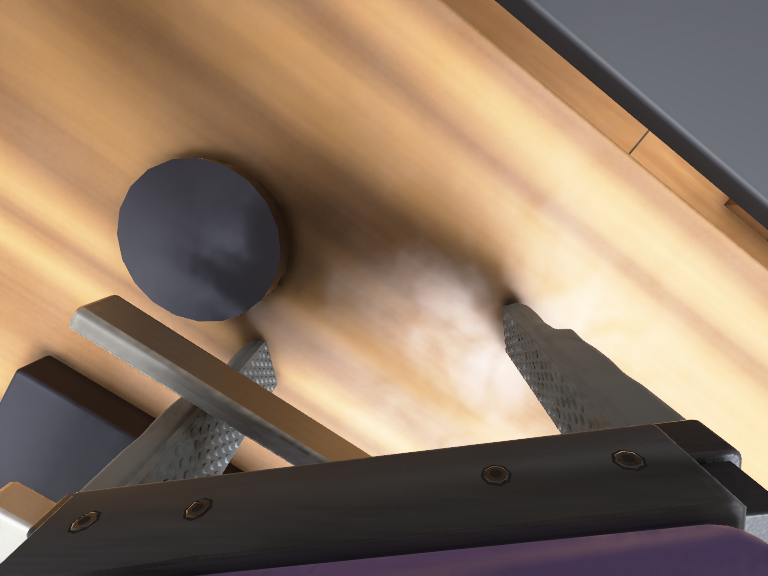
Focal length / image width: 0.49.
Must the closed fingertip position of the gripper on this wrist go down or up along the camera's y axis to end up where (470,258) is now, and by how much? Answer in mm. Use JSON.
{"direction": "up", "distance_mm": 41}

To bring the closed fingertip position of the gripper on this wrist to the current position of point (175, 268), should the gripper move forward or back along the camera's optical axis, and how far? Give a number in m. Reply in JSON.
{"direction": "back", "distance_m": 0.024}

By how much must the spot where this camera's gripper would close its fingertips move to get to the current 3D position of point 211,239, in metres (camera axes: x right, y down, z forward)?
(-0.070, -0.047, -0.028)

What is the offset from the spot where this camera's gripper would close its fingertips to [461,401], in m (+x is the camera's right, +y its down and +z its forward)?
(0.037, 0.028, 0.007)

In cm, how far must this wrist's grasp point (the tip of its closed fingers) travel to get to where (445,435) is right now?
5.7

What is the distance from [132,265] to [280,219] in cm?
6.5

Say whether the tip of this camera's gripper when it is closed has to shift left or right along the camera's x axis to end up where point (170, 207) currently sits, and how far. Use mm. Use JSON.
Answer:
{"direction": "left", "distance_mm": 86}

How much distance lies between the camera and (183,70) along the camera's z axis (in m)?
0.158

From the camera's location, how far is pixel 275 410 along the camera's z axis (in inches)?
4.73

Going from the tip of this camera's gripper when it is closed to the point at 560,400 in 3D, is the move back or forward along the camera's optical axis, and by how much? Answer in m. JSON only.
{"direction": "back", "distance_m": 0.068}

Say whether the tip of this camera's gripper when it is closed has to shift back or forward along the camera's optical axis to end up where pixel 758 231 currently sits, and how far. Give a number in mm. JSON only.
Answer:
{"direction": "forward", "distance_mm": 703}

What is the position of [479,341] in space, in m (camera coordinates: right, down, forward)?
(0.045, 0.025, 0.183)

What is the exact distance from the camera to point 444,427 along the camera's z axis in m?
0.194

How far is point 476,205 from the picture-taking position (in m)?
0.168

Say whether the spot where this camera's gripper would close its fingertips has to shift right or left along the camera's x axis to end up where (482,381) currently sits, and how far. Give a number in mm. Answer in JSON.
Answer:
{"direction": "right", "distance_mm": 47}

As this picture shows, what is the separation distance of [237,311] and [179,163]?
0.063 meters

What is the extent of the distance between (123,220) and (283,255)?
0.065 m

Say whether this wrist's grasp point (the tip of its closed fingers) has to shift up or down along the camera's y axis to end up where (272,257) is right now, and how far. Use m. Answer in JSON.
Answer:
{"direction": "up", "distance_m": 0.040}

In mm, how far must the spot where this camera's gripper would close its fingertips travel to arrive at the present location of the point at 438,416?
46

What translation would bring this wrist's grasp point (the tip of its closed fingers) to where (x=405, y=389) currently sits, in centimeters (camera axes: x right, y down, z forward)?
(1.0, 2.2, 0.6)
